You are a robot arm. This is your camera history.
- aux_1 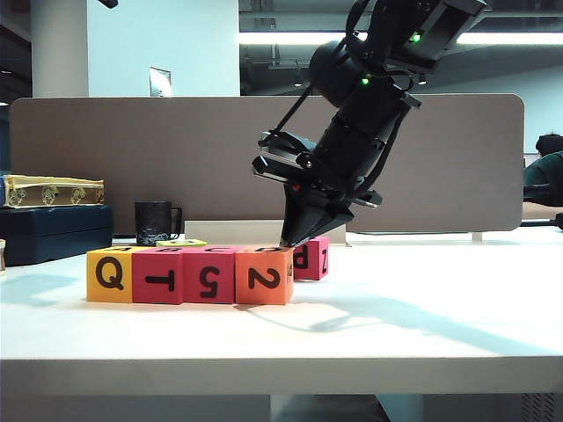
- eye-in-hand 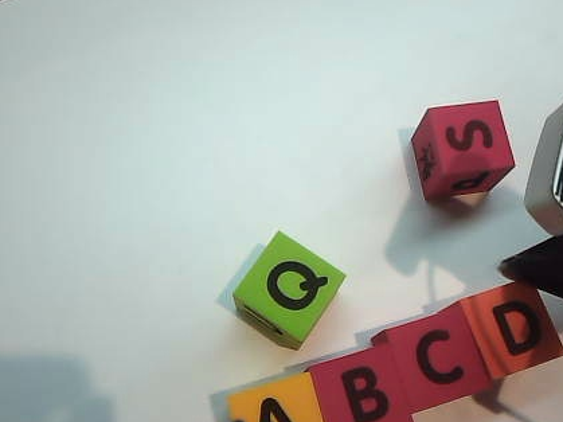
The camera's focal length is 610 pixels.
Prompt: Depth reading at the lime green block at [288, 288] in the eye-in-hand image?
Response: 37.1 cm

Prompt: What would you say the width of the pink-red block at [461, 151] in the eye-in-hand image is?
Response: 6.9 cm

